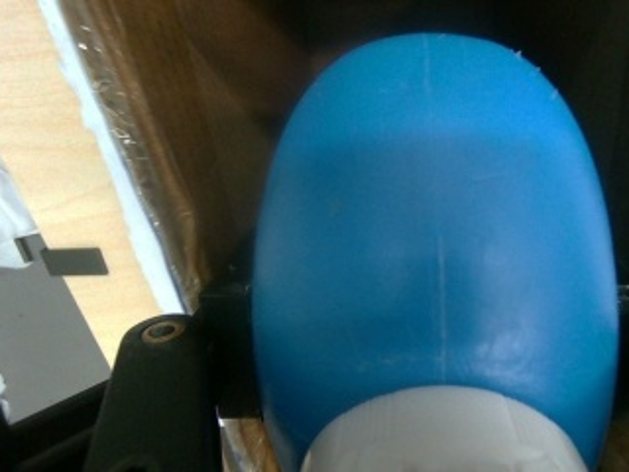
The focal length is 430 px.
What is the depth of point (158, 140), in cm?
7.6
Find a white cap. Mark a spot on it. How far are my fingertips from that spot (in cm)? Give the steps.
Where the fingertips would meet: pixel (402, 264), depth ≈ 11.4 cm
White cap: pixel (427, 427), depth ≈ 5.3 cm
Forward = object depth - fingertip depth = 5.3 - 11.4 = -6.1 cm
Right of the fingertips ≈ -0.2 cm
Down from the fingertips ≈ 1.6 cm
Straight-line distance = √(forward² + right² + down²) = √((-6.1)² + (-0.2)² + 1.6²) = 6.3 cm
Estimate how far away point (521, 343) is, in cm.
6.3
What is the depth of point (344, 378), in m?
0.064
